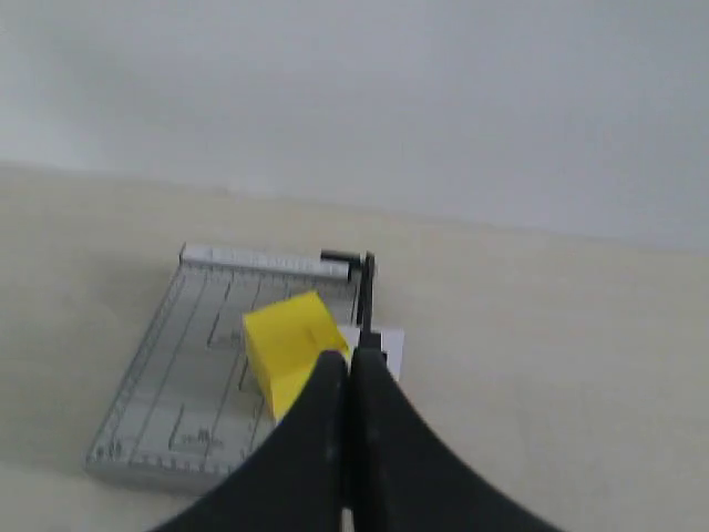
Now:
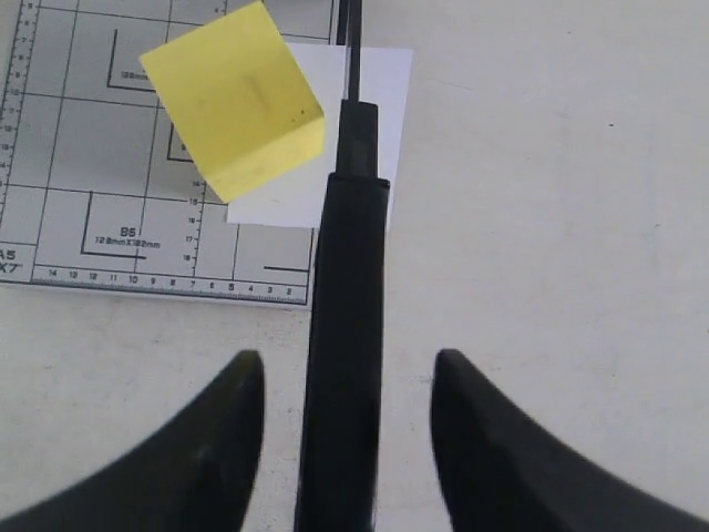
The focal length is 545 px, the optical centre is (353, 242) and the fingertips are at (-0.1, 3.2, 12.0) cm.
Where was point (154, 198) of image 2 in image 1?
[226, 413]
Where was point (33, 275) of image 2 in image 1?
[131, 459]
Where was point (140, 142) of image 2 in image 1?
[222, 377]
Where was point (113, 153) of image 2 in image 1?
[203, 384]
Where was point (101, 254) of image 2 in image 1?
[182, 448]
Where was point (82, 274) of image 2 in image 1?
[166, 460]
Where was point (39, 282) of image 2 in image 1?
[134, 463]
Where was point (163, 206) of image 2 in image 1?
[231, 418]
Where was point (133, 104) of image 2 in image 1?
[221, 356]
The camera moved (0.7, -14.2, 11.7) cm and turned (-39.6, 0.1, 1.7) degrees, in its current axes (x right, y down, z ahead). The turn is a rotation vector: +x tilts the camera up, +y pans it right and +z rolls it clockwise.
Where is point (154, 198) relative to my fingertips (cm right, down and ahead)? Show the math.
Match in image 1: (226, 413)
Lens distortion: small
Corrected for the turn = (226, 413) rotated by (39.6, -0.1, -1.7) degrees = (221, 24)
Shift in y = 24 - 198 = -174 px
Pixels from centre = 24 - 242 = -218 px
Depth = (focal length * move down - pixels from centre * move ahead) / shift = (545 * (-14.2) - (-218) * 11.7) / (-174) = (-7739 - (-2550.6)) / (-174) = -5188.4 / (-174) = 29.8 cm
Right of the camera = (x - centre x) * depth / focal length = (154 - 353) * 29.8 / 545 = -10.9 cm
Down from the camera = (y - centre y) * depth / focal length = (198 - 242) * 29.8 / 545 = -2.4 cm
From the fingertips = (right, down, depth) - fingertips = (-10.9, -2.4, 29.8) - (-0.1, 3.2, 12.0) = (-10.8, -5.6, 17.8) cm
If I closed now, would that point be between the fingertips? no
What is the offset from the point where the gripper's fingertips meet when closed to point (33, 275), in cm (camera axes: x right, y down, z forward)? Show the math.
Match in image 1: (131, 459)
Lens distortion: small
Corrected for the turn = (131, 459) rotated by (39.6, -0.1, -1.7) degrees = (137, 73)
Shift in y = 73 - 275 = -202 px
Pixels from centre = 73 - 242 = -169 px
Depth = (focal length * move down - pixels from centre * move ahead) / shift = (545 * (-14.2) - (-169) * 11.7) / (-202) = (-7739 - (-1977.3)) / (-202) = -5761.7 / (-202) = 28.5 cm
Right of the camera ~ -16.5 cm
Down from the camera ~ 1.7 cm
From the fingertips = (right, down, depth) - fingertips = (-16.5, 1.7, 28.5) - (-0.1, 3.2, 12.0) = (-16.4, -1.5, 16.5) cm
If I closed now, would that point be between the fingertips? no
